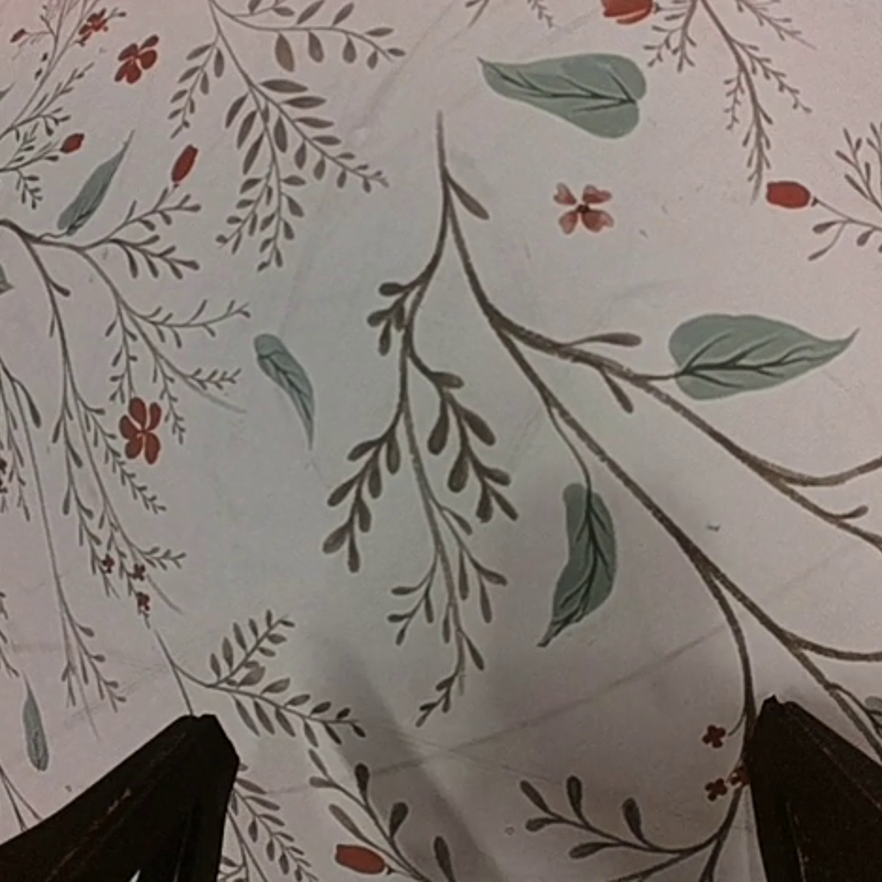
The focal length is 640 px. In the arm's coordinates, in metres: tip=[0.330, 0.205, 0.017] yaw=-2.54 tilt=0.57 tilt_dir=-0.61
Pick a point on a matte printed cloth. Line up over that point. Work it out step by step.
Matte printed cloth: at (465, 388)
Going straight down, the gripper lands at: (501, 727)
Gap right in the image ≈ -0.006 m
Gap up in the image ≈ 0.061 m
Image right, in the arm's axes = (cos(yaw), sin(yaw)) = (cos(-2.54), sin(-2.54)) = (-0.824, -0.566)
Image up, in the arm's axes = (-sin(yaw), cos(yaw)) = (0.566, -0.824)
Move = gap right × image right + gap up × image up = -0.006 × (-0.824, -0.566) + 0.061 × (0.566, -0.824) = (0.039, -0.047) m
Goal = tip + move = (0.330, 0.205) + (0.039, -0.047) = (0.369, 0.158) m
Distance to move = √(0.039² + (-0.047)²) = 0.061 m
Lined up to begin with (within 0.02 m)? 0.061 ≥ 0.02, so no
